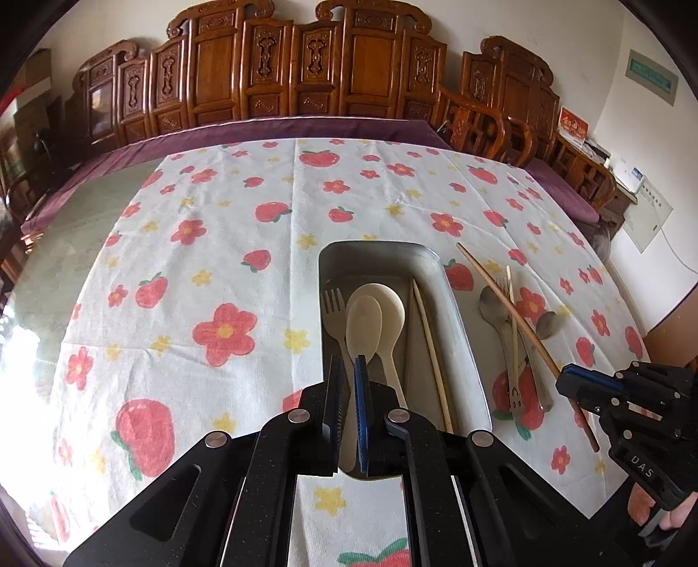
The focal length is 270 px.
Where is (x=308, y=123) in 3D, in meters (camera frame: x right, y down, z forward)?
(-0.158, -0.682, 0.890)

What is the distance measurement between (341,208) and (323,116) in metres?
0.868

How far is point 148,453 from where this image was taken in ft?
0.536

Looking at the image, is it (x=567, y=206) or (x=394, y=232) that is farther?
(x=567, y=206)

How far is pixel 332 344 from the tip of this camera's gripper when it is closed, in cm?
11.8

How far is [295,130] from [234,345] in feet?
2.928

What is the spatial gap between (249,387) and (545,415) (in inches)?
12.40

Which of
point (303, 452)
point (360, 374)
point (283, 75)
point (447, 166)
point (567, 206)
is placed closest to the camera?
point (303, 452)

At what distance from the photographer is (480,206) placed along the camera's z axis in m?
0.440

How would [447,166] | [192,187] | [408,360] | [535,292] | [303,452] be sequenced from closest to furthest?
[303,452] → [408,360] → [535,292] → [192,187] → [447,166]

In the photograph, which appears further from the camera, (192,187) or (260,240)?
(192,187)

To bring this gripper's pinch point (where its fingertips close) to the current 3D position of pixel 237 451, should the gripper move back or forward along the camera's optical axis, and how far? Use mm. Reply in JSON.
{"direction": "back", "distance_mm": 64}

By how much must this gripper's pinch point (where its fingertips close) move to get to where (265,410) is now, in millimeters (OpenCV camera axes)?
(-71, 63, 78)

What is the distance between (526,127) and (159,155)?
51.87 inches

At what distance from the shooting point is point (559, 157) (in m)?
1.040

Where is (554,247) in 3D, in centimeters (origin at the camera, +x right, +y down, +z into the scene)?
(40.2, -9.7, 40.5)

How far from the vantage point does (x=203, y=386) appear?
0.699 ft

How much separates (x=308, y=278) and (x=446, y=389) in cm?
18.8

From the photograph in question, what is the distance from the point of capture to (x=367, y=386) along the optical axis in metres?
0.096

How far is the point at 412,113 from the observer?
1.023 m

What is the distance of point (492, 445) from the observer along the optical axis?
6.0 centimetres

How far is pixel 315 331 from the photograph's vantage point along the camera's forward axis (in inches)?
10.26

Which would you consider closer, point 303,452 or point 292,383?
point 303,452

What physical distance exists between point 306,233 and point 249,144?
362 mm

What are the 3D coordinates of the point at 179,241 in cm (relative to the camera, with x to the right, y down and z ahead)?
(-23.6, -7.7, 31.5)

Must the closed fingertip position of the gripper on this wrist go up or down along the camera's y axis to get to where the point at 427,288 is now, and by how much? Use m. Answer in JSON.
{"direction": "up", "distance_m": 0.043}

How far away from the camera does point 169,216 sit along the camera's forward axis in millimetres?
347
